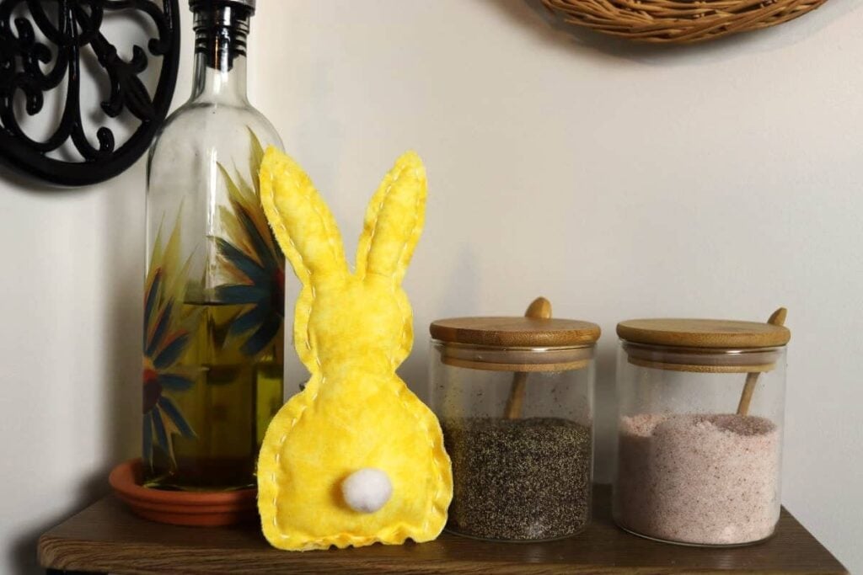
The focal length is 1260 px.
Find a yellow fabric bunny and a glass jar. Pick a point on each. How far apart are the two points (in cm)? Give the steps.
Yellow fabric bunny: pixel (355, 382), depth ~ 62.5 cm
Glass jar: pixel (516, 424), depth ~ 65.3 cm
Offset across the image ~ 8.6 cm
Depth offset = 65.3 - 62.5 = 2.8 cm
Total distance = sqrt(offset across the image**2 + depth offset**2) = sqrt(8.6**2 + 2.8**2) = 9.0 cm
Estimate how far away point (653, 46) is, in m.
0.762
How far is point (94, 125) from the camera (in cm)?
67.4
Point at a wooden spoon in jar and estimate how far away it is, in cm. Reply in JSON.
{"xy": [522, 376], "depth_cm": 66.3}
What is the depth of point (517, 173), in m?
0.775
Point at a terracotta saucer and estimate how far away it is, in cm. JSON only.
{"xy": [180, 501], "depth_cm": 63.0}
